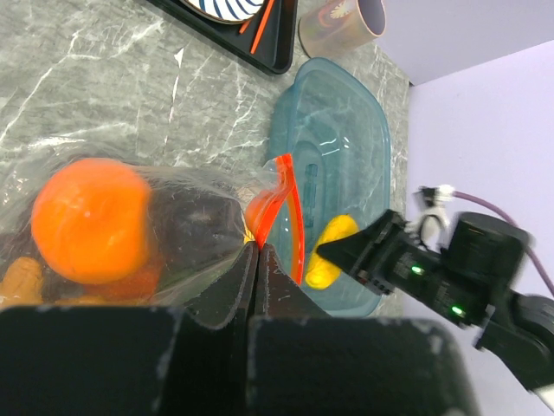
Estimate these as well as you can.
Is the round orange at <91, 217> located more distant from the camera compared to the point at <73, 74>? Write 1 for yes and 0 for no.
=> 0
What is the depth value of the point at <508, 55>?
=> 73.8 cm.
Give me the direct distance from the point at <73, 74> to the round orange at <91, 217>.
=> 18.6 cm.
How far away does the point at <254, 22> sit from the point where this was shot?
=> 49.0 cm.
